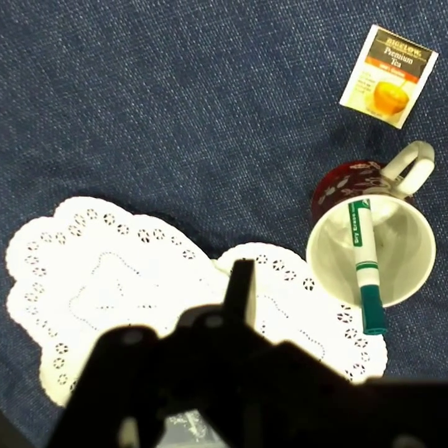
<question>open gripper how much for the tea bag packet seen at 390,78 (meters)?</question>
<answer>0.057</answer>
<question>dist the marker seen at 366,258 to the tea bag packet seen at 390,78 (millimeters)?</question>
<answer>145</answer>
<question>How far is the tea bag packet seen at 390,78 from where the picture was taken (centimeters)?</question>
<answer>36.4</answer>
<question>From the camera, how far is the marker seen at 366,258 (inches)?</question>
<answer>14.1</answer>
